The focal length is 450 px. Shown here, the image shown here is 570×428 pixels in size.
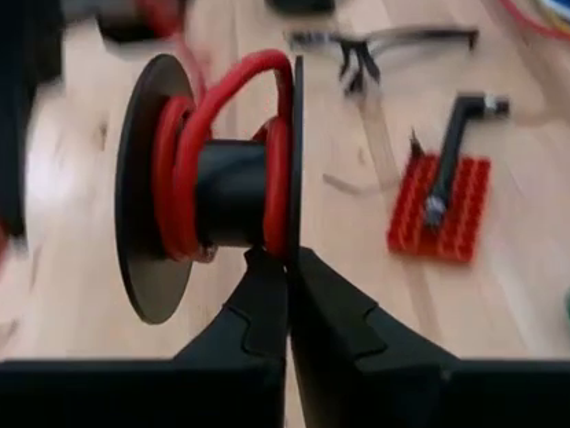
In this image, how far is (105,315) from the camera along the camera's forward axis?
29.5cm

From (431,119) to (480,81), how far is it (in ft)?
0.14

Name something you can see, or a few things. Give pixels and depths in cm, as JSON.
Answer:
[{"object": "red block", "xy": [467, 207], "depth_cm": 25.3}, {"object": "black spool", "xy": [213, 189], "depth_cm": 10.7}]

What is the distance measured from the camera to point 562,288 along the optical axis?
235 mm

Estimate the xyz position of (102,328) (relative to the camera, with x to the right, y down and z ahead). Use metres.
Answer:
(-0.123, 0.076, 0.290)

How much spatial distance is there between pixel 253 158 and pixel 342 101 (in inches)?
9.59

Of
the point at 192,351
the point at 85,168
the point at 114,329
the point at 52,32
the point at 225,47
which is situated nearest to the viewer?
the point at 192,351

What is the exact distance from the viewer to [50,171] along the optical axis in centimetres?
38.8

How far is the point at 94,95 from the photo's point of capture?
1.406ft

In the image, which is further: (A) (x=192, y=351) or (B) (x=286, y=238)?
(B) (x=286, y=238)

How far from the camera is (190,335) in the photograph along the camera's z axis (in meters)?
0.27

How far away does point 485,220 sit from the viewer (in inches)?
10.31

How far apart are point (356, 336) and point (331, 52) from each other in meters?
0.34

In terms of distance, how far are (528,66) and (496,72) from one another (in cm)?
1.9

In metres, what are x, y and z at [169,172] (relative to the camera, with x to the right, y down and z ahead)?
(-0.028, -0.010, 0.107)

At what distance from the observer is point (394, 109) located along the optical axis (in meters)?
0.32

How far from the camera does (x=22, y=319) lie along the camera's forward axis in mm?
310

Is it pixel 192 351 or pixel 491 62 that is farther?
pixel 491 62
